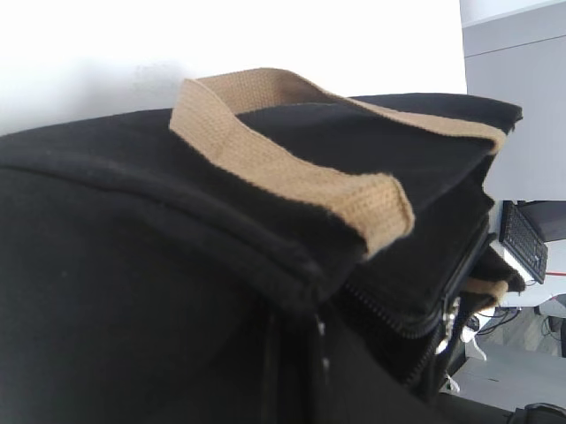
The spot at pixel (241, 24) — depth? Its depth is about 32.8 centimetres.
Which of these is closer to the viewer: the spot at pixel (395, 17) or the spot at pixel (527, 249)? The spot at pixel (395, 17) sits closer.
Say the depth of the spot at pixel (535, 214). Approximately 151.5 centimetres.
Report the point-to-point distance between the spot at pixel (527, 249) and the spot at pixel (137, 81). roughly 152.7 centimetres
